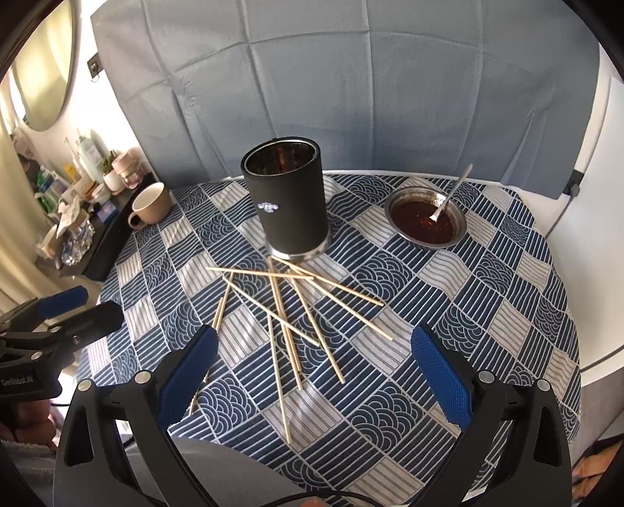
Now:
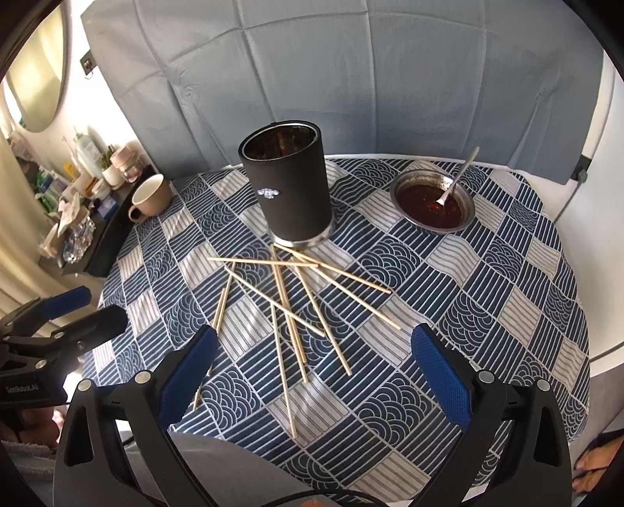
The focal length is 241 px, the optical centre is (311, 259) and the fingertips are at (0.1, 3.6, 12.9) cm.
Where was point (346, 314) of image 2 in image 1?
[340, 325]
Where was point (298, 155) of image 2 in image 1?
[298, 171]
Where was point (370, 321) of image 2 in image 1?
[363, 332]
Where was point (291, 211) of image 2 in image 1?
[289, 225]
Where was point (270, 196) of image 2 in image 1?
[270, 210]
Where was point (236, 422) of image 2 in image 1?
[232, 428]
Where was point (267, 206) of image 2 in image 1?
[266, 219]
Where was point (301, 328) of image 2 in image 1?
[296, 338]
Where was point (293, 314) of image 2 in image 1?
[288, 324]
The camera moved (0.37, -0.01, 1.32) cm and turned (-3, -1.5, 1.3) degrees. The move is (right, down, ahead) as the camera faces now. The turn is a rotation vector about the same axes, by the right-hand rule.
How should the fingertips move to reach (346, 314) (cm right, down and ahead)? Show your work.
Match in image 1: (340, 325)
Lens distortion: small
With the camera's turn undone = (340, 325) rotated by (3, 1.5, -1.3) degrees = (347, 311)
Disparity in y = 311 - 314 = -3 px, too small to triangulate
Estimated depth ≈ 30.5 cm
Right of the camera ≈ 4.6 cm
Down from the camera ≈ 7.1 cm
Offset = (right, down, depth) - fingertips = (4.6, 7.1, 30.5) - (0.1, 3.6, 12.9) = (4.5, 3.5, 17.6) cm
If I closed now, would that point be between the fingertips? no
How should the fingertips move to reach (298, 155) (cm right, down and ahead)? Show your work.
Match in image 1: (298, 171)
Lens distortion: small
With the camera's turn undone = (298, 171) rotated by (3, 1.5, -1.3) degrees = (302, 157)
Disparity in x = 302 - 298 = 4 px, too small to triangulate
Estimated depth ≈ 25.1 cm
Right of the camera ≈ -1.5 cm
Down from the camera ≈ -11.7 cm
Offset = (right, down, depth) - fingertips = (-1.5, -11.7, 25.1) - (0.1, 3.6, 12.9) = (-1.6, -15.3, 12.2) cm
If I closed now, would that point be between the fingertips? no
